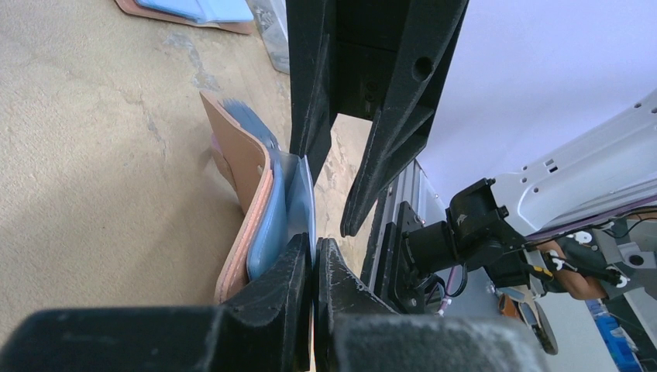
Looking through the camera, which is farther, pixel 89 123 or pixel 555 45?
pixel 555 45

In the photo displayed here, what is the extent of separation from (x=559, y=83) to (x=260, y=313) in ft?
2.23

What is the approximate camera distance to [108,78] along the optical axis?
0.21 m

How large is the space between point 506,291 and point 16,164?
93.6 cm

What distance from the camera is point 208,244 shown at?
0.22 meters

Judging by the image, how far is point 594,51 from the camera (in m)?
0.53

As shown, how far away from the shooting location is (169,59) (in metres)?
0.26

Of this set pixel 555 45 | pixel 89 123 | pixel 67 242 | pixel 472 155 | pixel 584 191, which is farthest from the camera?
pixel 472 155

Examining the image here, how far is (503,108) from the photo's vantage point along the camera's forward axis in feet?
2.02

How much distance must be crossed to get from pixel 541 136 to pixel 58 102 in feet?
2.31

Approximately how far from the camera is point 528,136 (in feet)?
2.07

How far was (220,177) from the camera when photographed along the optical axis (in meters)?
0.25

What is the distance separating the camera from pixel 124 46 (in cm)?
23.0

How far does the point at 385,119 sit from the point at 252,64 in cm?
25.9

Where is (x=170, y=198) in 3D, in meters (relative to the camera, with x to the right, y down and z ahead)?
(-0.105, 0.006, 0.213)

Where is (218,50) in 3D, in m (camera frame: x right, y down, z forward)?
(-0.110, -0.132, 0.316)

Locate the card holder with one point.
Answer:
(243, 166)
